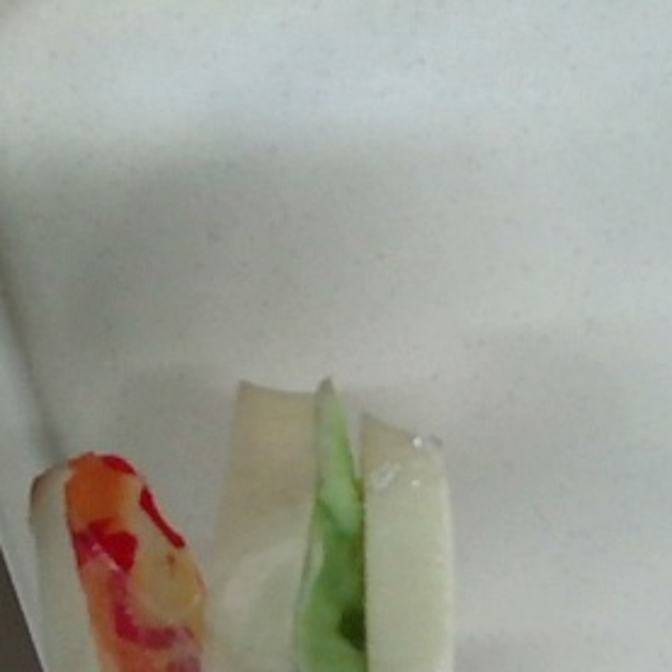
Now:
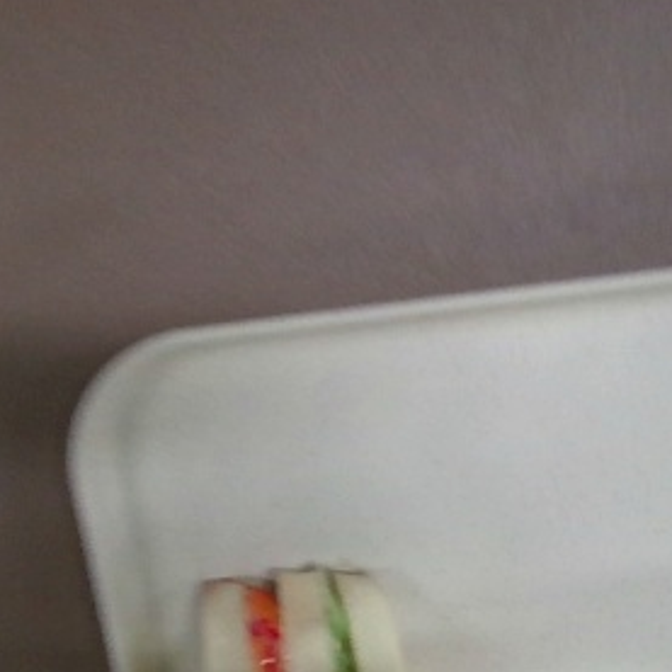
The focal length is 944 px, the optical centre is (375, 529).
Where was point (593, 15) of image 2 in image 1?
out of view
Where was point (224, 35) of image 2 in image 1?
out of view
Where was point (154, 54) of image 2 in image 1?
out of view
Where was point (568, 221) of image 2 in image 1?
out of view
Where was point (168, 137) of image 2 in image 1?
out of view
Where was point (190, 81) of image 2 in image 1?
out of view
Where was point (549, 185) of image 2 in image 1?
out of view
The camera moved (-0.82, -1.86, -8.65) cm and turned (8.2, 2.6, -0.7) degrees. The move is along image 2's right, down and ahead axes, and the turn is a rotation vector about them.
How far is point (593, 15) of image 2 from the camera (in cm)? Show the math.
In image 1: out of view, so can't triangulate
Depth by eye ≈ 22.7 cm
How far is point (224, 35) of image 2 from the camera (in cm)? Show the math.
In image 1: out of view, so can't triangulate
Depth by eye ≈ 22.1 cm
